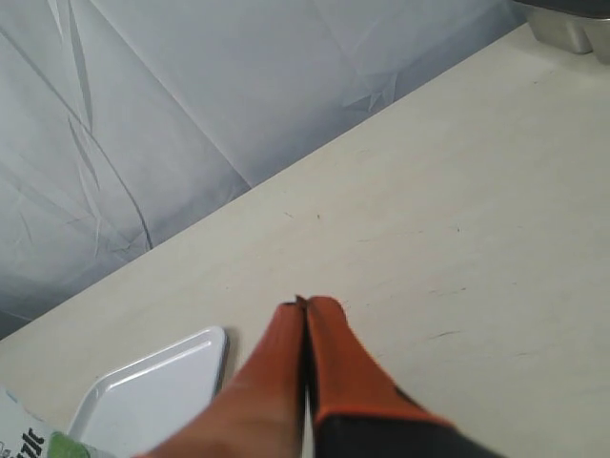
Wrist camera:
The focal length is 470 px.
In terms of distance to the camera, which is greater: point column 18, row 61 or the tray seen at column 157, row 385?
My answer is point column 18, row 61.

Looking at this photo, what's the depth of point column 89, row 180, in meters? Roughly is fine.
It's roughly 0.72 meters from the lens.

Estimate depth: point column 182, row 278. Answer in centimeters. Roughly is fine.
It's roughly 58 centimeters from the lens.

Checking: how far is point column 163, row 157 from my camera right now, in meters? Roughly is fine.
0.72 meters, roughly.

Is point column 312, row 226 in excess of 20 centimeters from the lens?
yes

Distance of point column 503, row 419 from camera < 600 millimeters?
yes

